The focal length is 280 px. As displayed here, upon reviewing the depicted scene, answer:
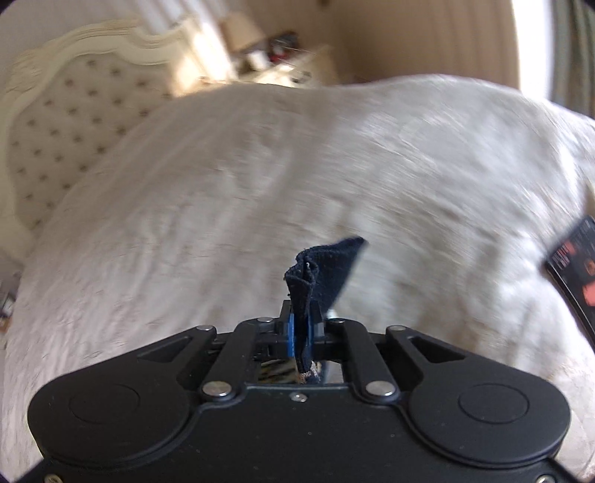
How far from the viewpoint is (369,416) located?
4.8 cm

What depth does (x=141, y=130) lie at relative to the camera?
3.363 feet

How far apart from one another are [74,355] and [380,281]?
2.131 feet

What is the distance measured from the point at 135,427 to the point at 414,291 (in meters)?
0.19

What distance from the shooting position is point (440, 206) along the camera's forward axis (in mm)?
202

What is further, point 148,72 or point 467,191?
point 148,72

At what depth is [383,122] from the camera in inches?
11.60

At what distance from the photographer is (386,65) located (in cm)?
123.1

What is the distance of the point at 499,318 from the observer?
0.15 meters

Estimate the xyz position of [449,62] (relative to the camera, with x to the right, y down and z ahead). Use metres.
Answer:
(0.665, -0.815, 0.912)

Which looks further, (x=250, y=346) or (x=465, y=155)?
(x=465, y=155)

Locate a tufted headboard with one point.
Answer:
[63,122]

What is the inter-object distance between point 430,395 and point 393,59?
156.8 centimetres

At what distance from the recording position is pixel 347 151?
12.06 inches

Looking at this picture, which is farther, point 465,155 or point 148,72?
point 148,72

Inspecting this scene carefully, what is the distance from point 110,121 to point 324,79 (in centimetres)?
114.0

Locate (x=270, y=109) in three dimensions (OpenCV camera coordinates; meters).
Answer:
(-0.075, -0.328, 0.619)

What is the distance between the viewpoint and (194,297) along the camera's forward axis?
376 mm
